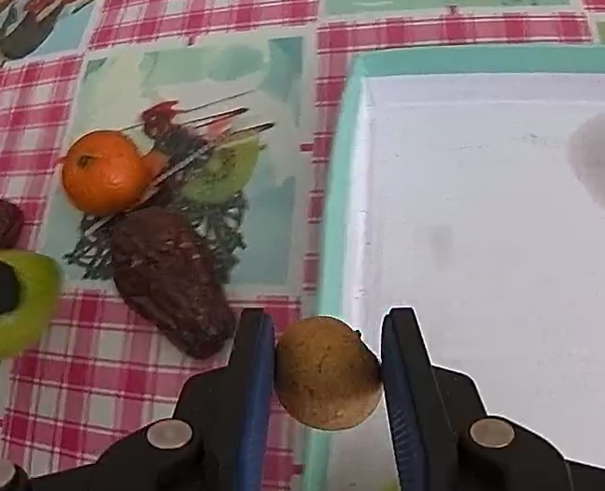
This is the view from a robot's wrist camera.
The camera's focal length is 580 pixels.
### Can you tell how far pixel (540, 489) is from the camera? No need to be exact.
Around 68mm.

### Can you tell how far pixel (77, 331) is from the camera? No need to be exact.
Around 217mm.

### Can you tell how far pixel (391, 280) is from the camera? No need to be exact.
Around 197mm.

### Can you tell how far pixel (354, 250) is from the camera? No need to be exact.
Around 203mm.

### Can you tell how far pixel (128, 332) is from the camera? No need to be exact.
Around 213mm.

### Can you tell how far pixel (201, 355) is from the camera? No need to be exact.
Around 195mm.

